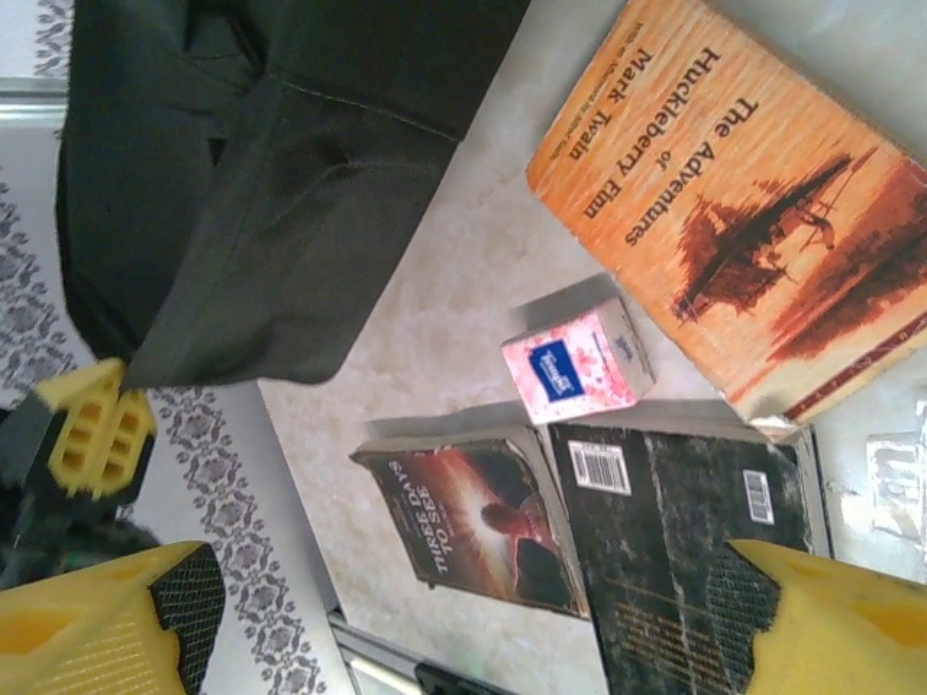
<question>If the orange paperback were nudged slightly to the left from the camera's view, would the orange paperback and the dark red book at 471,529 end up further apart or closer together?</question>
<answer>closer together</answer>
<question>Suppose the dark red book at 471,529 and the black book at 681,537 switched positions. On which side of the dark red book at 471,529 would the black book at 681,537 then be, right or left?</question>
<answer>left</answer>
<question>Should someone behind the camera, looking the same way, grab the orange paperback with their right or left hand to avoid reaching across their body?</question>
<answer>right</answer>
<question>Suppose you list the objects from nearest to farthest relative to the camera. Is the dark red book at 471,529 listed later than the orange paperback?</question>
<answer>yes</answer>
